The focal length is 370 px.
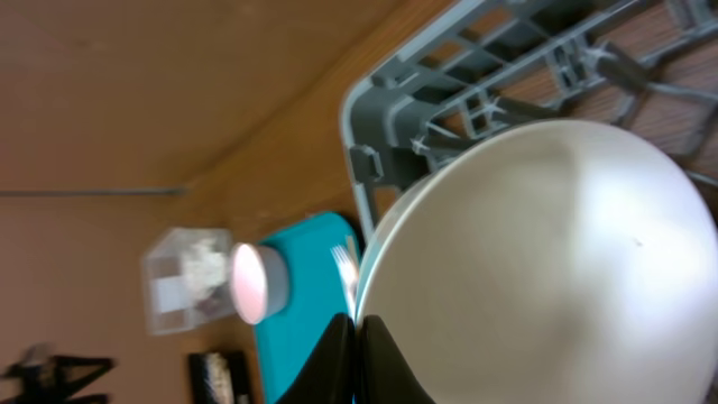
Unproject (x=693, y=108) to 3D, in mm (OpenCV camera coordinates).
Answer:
(184, -50, 196)

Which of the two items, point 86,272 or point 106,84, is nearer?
point 106,84

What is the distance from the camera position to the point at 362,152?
11.01 inches

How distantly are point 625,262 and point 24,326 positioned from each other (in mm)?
1201

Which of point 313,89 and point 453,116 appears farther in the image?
point 313,89

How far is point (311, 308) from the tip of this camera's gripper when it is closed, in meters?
0.425

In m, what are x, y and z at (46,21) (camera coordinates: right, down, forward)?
(-0.262, -0.151, 0.305)

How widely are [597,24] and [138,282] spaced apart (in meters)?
1.161

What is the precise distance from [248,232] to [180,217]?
0.418 metres

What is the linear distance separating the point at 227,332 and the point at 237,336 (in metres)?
0.052

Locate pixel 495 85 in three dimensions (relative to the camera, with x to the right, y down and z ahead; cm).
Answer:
(10.5, -8.6, 27.2)

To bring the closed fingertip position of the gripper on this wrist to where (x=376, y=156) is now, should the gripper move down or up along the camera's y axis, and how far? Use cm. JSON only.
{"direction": "up", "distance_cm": 6.9}

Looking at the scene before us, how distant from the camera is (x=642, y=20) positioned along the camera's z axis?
0.209m

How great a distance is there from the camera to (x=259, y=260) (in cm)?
51.4

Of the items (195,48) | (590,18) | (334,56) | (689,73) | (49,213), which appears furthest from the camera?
(49,213)

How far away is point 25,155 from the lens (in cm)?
57.1

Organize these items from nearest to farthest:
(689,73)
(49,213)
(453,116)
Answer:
(689,73) → (453,116) → (49,213)

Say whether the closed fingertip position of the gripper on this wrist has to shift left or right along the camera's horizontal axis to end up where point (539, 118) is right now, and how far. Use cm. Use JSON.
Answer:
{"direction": "right", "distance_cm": 11.4}

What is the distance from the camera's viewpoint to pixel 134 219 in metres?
1.041

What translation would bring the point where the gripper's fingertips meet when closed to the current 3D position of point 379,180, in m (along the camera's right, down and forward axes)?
(0.018, -0.050, 0.182)

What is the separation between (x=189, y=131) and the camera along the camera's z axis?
0.589m

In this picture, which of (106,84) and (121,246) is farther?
(121,246)

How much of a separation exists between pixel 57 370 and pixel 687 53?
0.756 meters

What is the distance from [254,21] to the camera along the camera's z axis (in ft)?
1.157

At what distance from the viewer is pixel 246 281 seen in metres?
0.586

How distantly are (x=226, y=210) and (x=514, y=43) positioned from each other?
616 mm

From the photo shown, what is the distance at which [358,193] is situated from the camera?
10.51 inches
